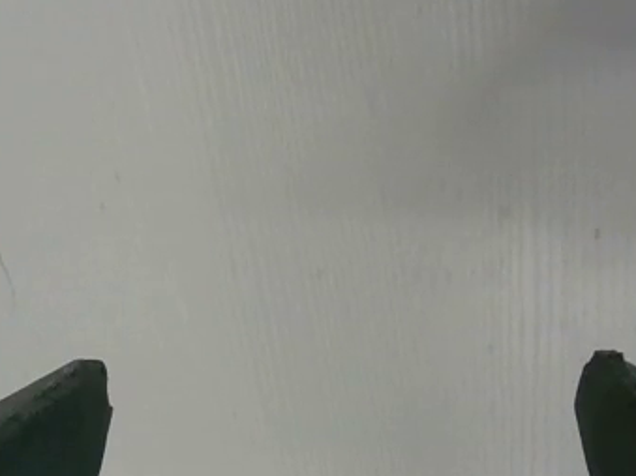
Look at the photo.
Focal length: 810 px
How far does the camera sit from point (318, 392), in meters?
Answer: 0.329 meters
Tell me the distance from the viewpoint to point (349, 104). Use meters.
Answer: 0.278 meters
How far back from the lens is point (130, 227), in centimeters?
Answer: 33.6 centimeters
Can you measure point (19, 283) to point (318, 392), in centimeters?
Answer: 15.1 centimeters
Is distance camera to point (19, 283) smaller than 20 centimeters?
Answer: nope
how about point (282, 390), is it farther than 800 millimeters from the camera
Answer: nope
